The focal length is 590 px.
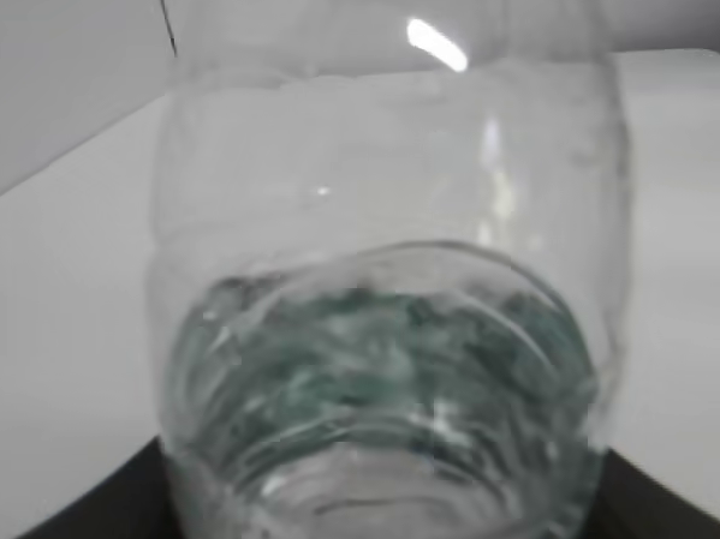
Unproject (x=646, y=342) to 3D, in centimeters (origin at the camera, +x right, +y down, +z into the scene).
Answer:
(12.3, 3.1, 25.8)

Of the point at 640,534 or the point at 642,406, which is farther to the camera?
the point at 642,406

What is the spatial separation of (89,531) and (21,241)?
402 millimetres

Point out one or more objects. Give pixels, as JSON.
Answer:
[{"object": "bottle", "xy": [387, 342]}]

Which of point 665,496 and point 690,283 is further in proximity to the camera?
point 690,283

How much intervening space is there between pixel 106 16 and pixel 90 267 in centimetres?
30.9

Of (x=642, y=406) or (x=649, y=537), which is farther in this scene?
(x=642, y=406)

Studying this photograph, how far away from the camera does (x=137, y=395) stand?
0.268 metres

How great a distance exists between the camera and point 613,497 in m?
0.079

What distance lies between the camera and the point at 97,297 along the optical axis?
0.343 metres

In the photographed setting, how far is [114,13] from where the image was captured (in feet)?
1.853

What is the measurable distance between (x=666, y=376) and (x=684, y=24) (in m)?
0.489

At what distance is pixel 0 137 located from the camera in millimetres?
461

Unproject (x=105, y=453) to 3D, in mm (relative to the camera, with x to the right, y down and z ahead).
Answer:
(-103, 74, 243)

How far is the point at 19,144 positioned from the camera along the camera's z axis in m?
0.477

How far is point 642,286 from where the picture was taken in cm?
28.9

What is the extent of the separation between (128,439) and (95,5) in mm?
457

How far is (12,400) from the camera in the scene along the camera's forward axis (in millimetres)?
279
